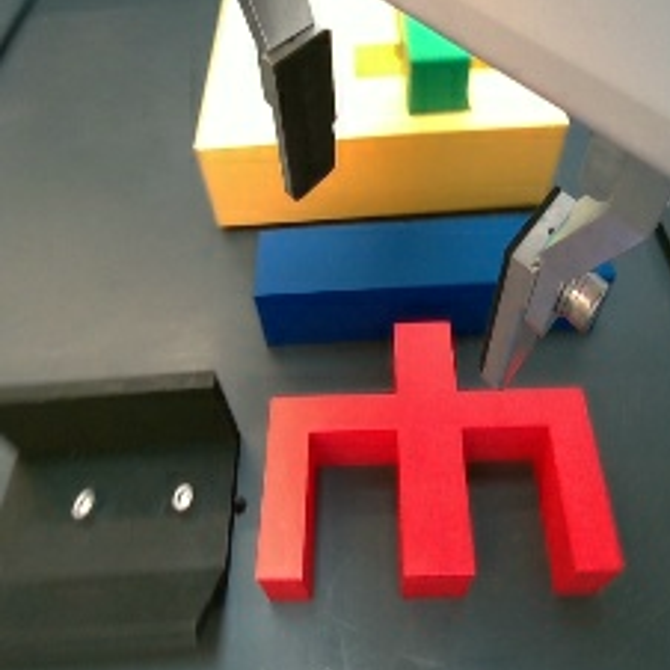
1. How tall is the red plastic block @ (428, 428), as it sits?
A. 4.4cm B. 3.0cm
B
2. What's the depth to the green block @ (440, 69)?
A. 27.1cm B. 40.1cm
A
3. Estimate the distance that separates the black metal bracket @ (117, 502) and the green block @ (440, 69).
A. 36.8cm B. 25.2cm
B
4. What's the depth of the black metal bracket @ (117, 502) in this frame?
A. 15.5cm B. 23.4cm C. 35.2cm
B
